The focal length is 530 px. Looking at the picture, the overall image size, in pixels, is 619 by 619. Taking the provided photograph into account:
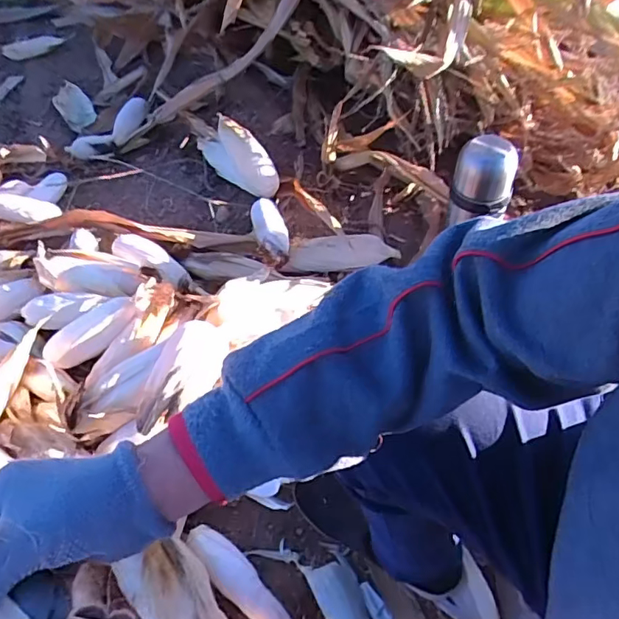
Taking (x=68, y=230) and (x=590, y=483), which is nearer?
(x=590, y=483)

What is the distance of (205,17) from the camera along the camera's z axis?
153.0 centimetres

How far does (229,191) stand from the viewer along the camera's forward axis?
1.098 m

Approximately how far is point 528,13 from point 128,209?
873mm

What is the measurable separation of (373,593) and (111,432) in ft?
1.332

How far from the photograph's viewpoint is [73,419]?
0.716 meters

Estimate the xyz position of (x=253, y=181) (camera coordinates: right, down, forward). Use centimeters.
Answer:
(-11.3, -25.6, 106.2)

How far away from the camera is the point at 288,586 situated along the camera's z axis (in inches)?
26.82

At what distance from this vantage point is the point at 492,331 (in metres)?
0.273

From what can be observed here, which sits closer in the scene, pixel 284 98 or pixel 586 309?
pixel 586 309

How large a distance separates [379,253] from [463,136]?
0.373 m

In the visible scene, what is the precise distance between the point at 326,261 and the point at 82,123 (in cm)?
82.0

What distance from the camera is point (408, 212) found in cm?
109.8

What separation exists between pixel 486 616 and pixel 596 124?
0.887 meters

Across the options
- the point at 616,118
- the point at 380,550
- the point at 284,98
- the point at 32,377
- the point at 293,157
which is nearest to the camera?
the point at 380,550

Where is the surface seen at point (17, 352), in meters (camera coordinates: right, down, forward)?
(-0.426, 0.063, 0.773)

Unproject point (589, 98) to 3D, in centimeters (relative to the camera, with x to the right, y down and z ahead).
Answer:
(59.0, -44.6, 111.8)

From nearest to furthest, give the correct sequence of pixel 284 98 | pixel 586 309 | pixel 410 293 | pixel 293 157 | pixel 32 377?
1. pixel 586 309
2. pixel 410 293
3. pixel 32 377
4. pixel 293 157
5. pixel 284 98

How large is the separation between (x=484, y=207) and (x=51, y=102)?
3.955 ft

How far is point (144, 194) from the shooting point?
1.118 meters

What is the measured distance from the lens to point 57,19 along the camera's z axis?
1.586 meters

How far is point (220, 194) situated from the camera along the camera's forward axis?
1.105 m

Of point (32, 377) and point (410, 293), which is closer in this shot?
point (410, 293)
